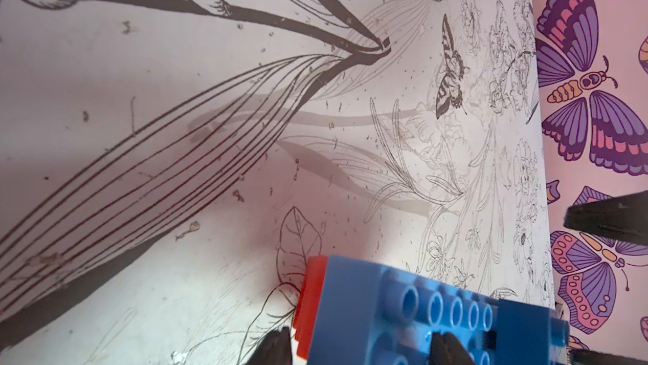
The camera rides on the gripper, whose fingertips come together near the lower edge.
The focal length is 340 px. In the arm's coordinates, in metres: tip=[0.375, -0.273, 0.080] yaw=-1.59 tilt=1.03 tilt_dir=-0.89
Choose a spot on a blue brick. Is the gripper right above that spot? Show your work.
Blue brick: at (533, 334)
Going straight down, the gripper lands at: (362, 351)
Gap right in the picture ≈ 0.072 m
Gap up in the picture ≈ -0.010 m (measured in the arm's xy plane; from this camera angle, the point appears above the landing spot)
Picture right, in the arm's axes = (cos(yaw), sin(yaw)) = (cos(-1.59), sin(-1.59)) = (-0.019, -1.000)
Picture up, in the arm's axes = (-sin(yaw), cos(yaw)) = (1.000, -0.019)
Move = gap right · picture right + gap up · picture up = 0.072 · (-0.019, -1.000) + (-0.010) · (1.000, -0.019) = (-0.011, -0.072) m
Goal = tip + move = (0.375, -0.273) + (-0.011, -0.072) = (0.364, -0.345) m
Distance to move = √((-0.011)² + (-0.072)²) = 0.073 m
Lined up (within 0.02 m)? 0.073 ≥ 0.02, so no
